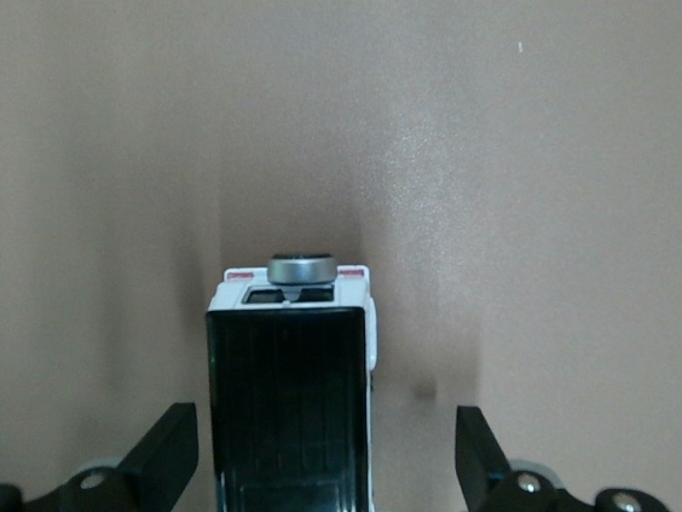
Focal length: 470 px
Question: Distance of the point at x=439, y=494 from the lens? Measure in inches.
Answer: approx. 7.3in

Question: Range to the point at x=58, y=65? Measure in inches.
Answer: approx. 6.6in

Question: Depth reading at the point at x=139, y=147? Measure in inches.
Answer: approx. 6.8in

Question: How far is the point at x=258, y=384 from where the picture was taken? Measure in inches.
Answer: approx. 5.0in

